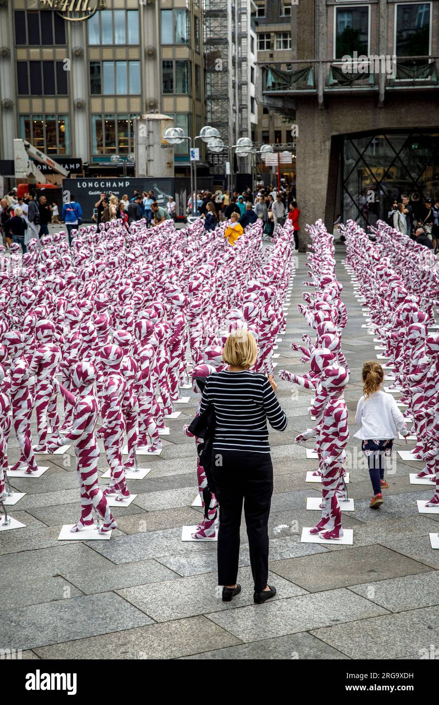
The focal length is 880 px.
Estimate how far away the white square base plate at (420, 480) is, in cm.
881.2
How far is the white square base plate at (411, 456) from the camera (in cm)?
965.6
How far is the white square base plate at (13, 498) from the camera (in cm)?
846.1
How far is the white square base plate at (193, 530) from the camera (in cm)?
749.2
